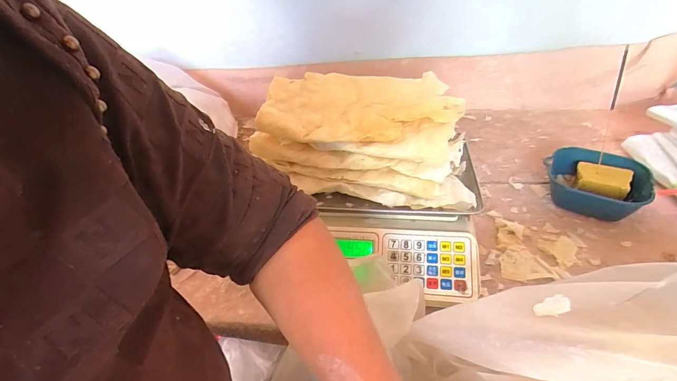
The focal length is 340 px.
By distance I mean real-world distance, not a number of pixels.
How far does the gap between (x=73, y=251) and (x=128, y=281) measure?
0.024 metres

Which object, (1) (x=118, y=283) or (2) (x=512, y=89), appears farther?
(2) (x=512, y=89)

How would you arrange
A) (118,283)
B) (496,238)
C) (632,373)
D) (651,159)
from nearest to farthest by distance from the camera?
(118,283), (632,373), (496,238), (651,159)

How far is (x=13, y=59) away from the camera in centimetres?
12.1

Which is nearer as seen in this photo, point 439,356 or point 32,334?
point 32,334

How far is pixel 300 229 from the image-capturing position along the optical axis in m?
0.269

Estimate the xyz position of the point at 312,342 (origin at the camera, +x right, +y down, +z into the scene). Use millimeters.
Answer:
(-19, 108, 241)

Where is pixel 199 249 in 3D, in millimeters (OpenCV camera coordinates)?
(-94, 40, 228)

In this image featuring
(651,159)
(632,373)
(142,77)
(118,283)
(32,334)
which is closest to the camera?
(32,334)

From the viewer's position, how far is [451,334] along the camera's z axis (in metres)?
0.336

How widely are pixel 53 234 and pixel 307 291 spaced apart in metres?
0.161

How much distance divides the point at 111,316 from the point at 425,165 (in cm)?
41.7

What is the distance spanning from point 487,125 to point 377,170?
48.7cm

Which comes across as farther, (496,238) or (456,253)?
(496,238)

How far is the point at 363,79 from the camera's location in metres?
0.566

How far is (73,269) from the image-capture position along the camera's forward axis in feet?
0.449

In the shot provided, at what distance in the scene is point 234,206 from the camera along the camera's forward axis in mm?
229

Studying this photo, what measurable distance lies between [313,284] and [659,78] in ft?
3.295

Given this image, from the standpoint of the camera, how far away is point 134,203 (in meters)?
0.146

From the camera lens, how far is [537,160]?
0.702 m

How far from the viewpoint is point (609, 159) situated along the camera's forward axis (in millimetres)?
599

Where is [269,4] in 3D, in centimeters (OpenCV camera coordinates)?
(-15.4, -41.4, 75.3)

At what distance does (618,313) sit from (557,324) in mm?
54
